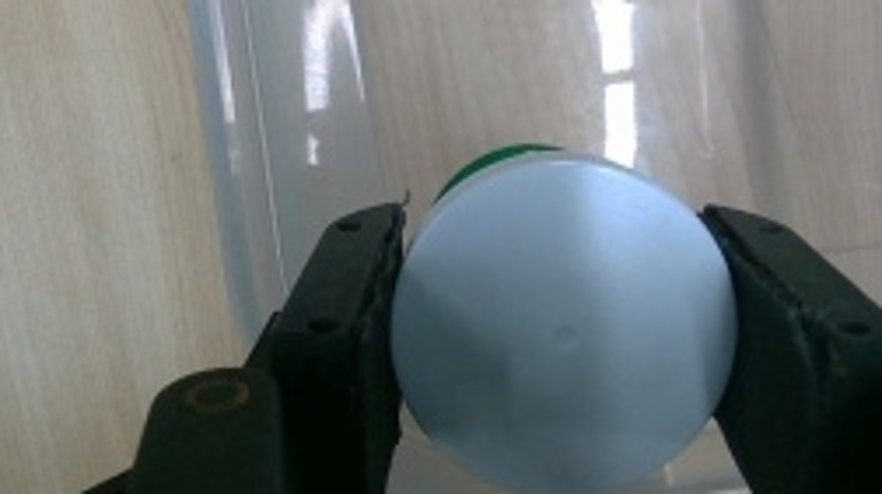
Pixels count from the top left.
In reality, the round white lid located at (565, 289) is 39 millimetres wide.
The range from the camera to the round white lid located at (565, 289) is 86 millimetres.
